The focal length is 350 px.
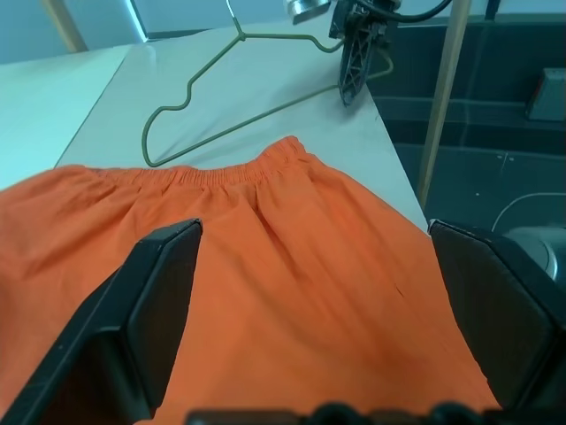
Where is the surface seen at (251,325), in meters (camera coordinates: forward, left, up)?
(0.212, 0.018, -0.068)

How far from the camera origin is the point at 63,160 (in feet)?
1.36

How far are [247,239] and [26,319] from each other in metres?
0.17

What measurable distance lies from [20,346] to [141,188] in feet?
0.50

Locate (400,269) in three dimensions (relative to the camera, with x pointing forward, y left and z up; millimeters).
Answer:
(224, -77, -37)

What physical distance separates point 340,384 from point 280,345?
3.9 cm

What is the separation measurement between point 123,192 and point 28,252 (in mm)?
87

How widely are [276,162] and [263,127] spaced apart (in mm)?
106

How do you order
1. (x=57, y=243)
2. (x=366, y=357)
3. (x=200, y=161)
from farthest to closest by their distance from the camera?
(x=200, y=161) → (x=57, y=243) → (x=366, y=357)

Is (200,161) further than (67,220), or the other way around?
(200,161)

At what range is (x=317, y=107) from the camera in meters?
0.42

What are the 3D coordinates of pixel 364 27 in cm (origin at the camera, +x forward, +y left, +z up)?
(34.3, -8.4, 18.5)

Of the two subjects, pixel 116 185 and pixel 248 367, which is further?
pixel 116 185

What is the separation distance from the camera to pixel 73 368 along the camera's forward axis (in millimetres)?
57

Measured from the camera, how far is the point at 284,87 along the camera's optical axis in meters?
0.47

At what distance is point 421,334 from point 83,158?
40.4 centimetres

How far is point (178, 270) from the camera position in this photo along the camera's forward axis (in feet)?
0.27

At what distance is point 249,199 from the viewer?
28.8 cm

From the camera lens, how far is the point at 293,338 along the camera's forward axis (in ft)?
0.68

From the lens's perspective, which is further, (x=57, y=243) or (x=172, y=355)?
(x=57, y=243)

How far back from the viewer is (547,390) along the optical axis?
0.06 m

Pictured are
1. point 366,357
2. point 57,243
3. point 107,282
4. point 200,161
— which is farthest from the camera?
point 200,161

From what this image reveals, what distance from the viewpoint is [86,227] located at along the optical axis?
29.2 centimetres
